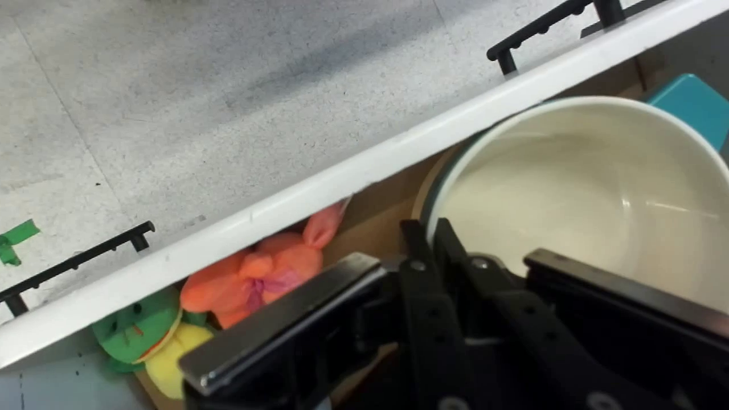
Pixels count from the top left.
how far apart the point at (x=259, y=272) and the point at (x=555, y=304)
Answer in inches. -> It's about 4.7in.
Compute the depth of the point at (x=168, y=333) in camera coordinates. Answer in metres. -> Approximately 0.200m.
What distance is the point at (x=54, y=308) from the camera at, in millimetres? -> 148mm, roughly.
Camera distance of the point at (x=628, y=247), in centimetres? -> Roughly 20.4cm.
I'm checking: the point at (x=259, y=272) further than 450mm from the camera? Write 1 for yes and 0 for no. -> 0
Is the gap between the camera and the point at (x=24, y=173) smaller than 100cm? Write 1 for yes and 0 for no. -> 1
